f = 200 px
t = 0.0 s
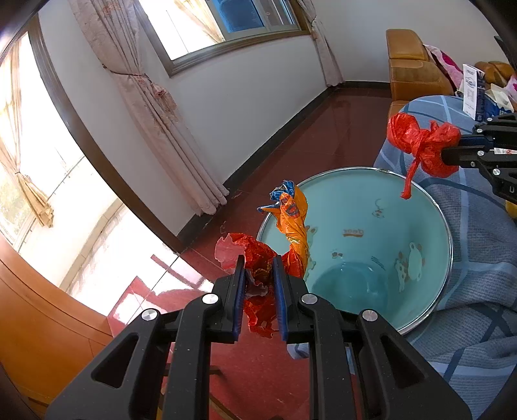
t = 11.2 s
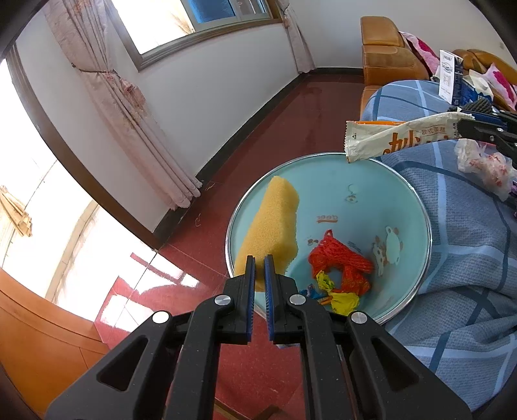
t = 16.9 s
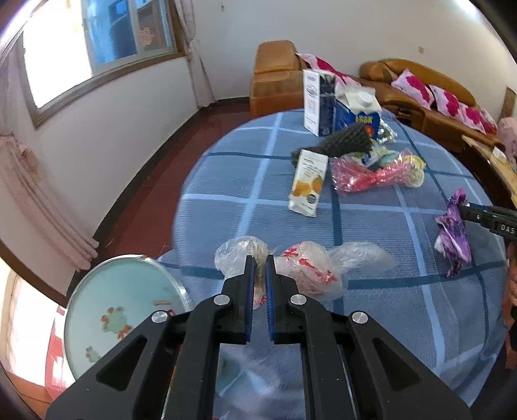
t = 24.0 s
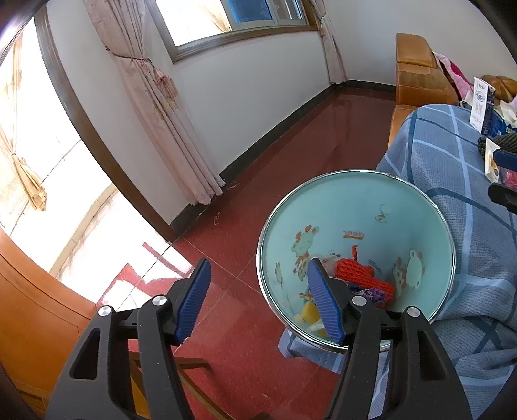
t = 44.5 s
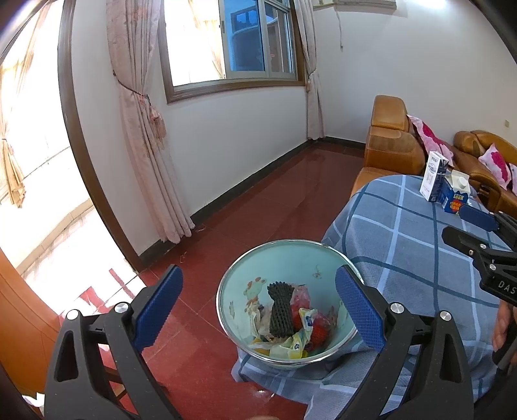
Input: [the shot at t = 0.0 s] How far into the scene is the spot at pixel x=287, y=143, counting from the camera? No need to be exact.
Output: The camera is 1623 mm from the spot at pixel x=287, y=143.
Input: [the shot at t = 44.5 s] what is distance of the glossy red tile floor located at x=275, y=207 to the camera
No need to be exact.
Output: Approximately 1565 mm.
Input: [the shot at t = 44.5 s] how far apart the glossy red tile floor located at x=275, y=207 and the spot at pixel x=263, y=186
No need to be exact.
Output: That's roughly 329 mm.
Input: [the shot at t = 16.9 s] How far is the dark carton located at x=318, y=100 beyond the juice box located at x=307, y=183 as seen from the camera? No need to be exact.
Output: The dark carton located at x=318, y=100 is 88 mm farther back.
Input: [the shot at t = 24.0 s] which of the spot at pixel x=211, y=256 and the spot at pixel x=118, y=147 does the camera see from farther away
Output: The spot at pixel x=211, y=256 is deeper.
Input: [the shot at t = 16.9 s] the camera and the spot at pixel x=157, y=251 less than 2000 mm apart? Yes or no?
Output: yes
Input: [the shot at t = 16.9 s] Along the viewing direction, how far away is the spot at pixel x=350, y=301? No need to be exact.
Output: Its depth is about 156 mm.
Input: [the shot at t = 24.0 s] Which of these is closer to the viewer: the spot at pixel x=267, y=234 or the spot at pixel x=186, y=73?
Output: The spot at pixel x=267, y=234 is closer to the camera.
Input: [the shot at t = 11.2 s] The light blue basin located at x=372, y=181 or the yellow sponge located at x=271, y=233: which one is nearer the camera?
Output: It's the yellow sponge.
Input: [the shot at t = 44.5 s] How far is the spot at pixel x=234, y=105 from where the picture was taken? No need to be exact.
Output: It's about 1349 mm away.
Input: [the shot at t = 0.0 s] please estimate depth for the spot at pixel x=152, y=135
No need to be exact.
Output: I'd say 763 mm.
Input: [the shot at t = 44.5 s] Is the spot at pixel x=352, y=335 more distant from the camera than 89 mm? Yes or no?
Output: yes
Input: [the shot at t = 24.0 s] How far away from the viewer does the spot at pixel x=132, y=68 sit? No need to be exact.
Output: About 540 mm.
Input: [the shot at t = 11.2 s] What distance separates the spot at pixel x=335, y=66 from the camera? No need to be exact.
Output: 1935 mm or so.
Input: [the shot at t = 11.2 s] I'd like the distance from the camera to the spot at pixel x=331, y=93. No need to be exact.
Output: Somewhere near 1766 mm.
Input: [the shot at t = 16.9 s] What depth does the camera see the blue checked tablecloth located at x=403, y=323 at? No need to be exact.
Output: Around 126 mm.
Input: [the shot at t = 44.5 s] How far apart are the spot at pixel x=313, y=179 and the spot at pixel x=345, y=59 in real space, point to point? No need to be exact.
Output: It's about 1745 mm.
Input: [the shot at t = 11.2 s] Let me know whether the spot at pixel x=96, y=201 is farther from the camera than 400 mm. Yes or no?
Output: yes
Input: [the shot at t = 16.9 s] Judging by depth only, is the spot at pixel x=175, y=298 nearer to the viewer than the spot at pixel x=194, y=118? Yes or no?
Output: yes
